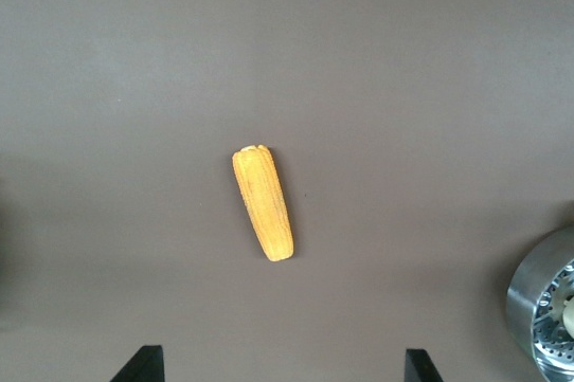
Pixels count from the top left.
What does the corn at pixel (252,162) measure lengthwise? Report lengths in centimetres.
15.5 cm
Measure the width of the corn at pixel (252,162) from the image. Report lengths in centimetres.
4.9 cm
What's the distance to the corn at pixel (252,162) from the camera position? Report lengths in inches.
20.3 in
